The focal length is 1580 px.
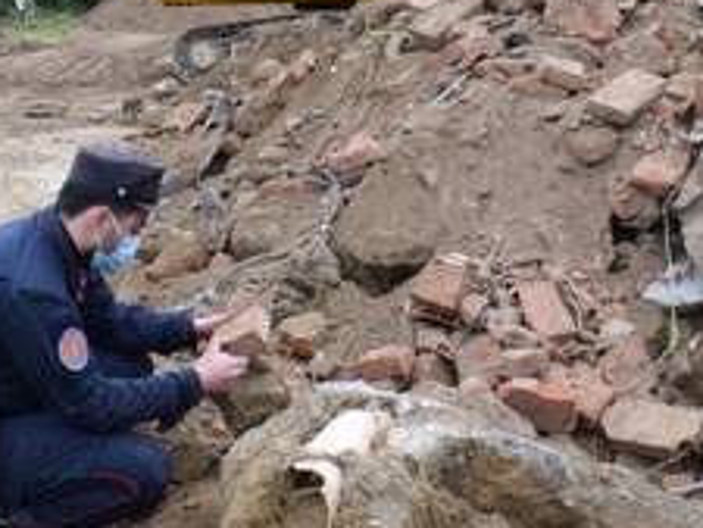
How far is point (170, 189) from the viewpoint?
10.4m

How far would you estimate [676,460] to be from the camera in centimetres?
501

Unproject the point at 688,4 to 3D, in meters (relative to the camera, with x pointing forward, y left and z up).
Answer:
(9.34, -2.03, 1.57)

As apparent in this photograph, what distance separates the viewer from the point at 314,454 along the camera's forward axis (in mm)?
3608

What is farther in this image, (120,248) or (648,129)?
(648,129)

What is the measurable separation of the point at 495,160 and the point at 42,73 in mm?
14441

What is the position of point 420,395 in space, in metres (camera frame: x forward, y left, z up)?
(4.31, -0.19, -0.35)

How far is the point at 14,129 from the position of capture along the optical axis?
629 inches

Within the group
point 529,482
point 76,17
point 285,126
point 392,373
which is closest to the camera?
point 529,482

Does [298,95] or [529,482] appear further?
[298,95]

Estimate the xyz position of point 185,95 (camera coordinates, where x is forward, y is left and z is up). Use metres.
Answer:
(15.32, 1.56, 1.62)

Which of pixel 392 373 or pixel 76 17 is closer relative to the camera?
pixel 392 373

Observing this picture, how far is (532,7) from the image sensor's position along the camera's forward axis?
986 centimetres

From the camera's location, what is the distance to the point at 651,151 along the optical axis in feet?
23.0

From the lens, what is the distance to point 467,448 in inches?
149

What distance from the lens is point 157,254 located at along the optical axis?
831cm

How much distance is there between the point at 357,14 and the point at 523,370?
284 inches

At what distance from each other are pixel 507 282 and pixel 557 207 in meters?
0.67

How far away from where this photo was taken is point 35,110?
56.7 ft

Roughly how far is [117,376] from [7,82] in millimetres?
16182

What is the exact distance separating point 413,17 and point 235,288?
13.2 feet

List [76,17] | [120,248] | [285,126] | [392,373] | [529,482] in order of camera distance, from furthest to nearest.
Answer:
[76,17] → [285,126] → [392,373] → [120,248] → [529,482]

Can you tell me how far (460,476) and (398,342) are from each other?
2428 millimetres
